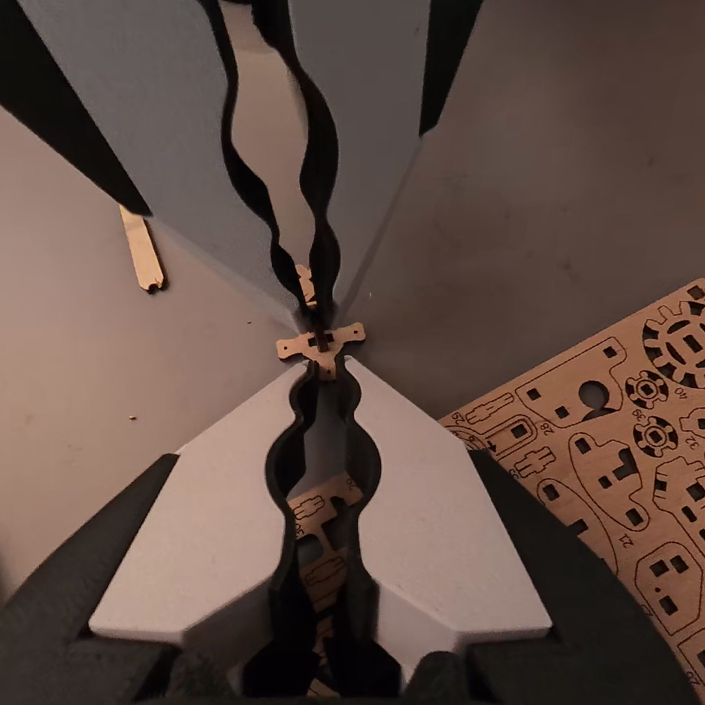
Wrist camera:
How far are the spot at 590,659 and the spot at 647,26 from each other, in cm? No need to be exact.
Just about 25cm.
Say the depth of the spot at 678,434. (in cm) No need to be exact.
Maybe 15cm.
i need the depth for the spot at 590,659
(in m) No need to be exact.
Roughly 0.06m from the viewpoint.
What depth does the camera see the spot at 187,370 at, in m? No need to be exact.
It's about 0.16m away.
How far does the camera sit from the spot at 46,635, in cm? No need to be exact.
6cm from the camera.
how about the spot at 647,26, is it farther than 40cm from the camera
No.
